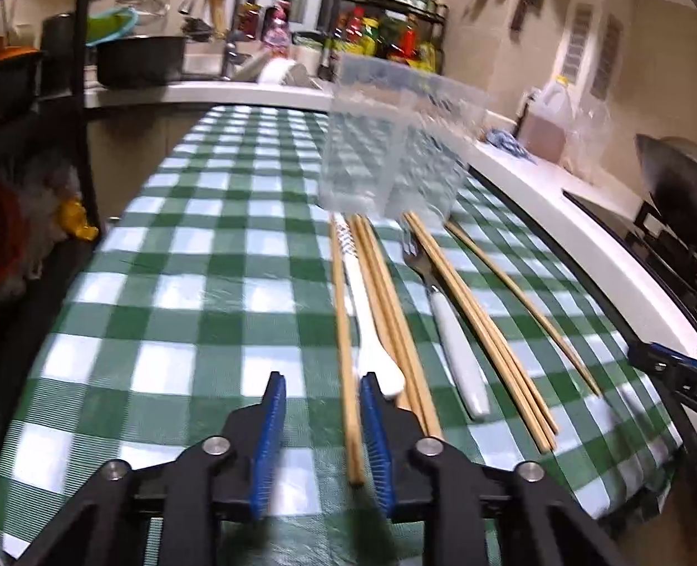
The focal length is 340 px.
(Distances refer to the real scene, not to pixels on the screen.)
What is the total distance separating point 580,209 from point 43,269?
107.2 centimetres

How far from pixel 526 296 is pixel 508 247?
0.308 feet

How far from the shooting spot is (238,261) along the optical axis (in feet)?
0.77

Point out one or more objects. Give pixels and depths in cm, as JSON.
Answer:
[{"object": "chopstick", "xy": [344, 357], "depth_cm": 18.6}, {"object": "table", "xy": [191, 323], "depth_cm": 18.1}]

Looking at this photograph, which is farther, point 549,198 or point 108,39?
point 108,39

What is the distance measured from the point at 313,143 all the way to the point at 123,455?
1.629 ft

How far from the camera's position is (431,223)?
0.35 meters

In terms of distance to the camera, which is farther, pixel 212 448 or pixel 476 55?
pixel 476 55

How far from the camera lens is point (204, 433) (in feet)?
0.44

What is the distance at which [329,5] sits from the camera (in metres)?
1.00

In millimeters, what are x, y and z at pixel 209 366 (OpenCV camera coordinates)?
(-71, 43, 162)

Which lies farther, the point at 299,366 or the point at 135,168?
the point at 135,168

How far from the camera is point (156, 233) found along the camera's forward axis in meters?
0.24

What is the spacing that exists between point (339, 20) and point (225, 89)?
2.063 feet

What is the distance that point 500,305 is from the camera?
264 mm

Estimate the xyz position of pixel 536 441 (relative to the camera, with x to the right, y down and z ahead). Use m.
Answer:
(0.112, 0.091, 0.164)

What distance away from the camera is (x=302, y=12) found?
1.01 metres

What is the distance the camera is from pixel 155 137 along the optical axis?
2.125 ft
